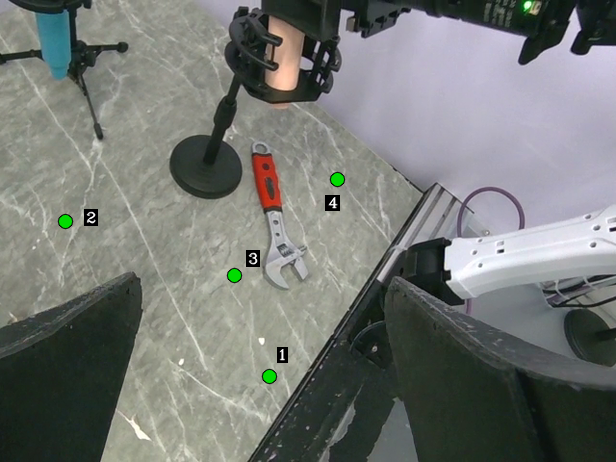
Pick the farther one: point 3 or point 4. point 4
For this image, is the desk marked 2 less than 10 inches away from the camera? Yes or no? no
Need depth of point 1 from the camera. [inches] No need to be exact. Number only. 21
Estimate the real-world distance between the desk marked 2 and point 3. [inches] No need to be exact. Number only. 9
